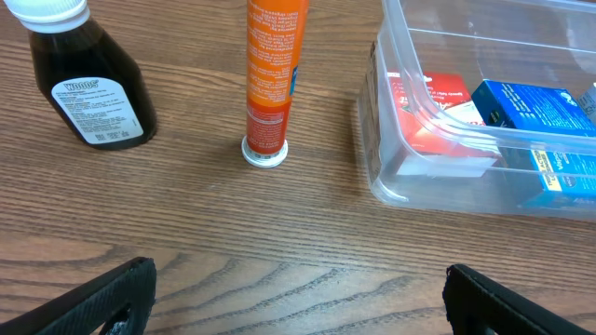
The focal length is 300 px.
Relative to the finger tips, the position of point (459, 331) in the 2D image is lower.
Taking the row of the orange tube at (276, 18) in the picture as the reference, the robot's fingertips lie below it.
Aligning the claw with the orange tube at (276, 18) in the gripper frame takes 1 centimetre left and 7 centimetres up.
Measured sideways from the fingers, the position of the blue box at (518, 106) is 18 centimetres right.
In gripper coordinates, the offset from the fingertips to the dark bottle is 11 centimetres left, 5 centimetres up and 9 centimetres forward.
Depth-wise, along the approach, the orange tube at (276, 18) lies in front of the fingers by 7 centimetres.
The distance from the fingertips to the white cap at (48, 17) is 15 centimetres.
